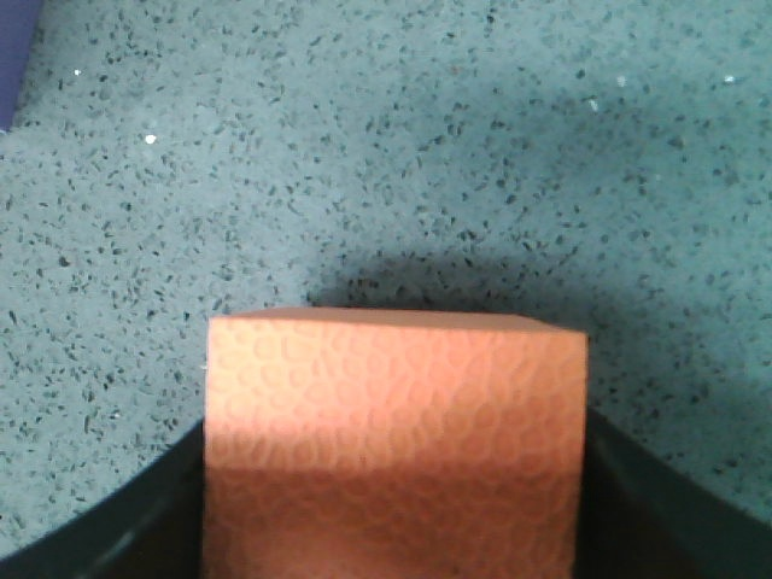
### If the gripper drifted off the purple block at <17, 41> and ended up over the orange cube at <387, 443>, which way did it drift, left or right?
right

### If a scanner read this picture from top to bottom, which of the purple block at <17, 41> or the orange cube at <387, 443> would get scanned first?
the purple block

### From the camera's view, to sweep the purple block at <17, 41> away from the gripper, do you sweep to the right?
no

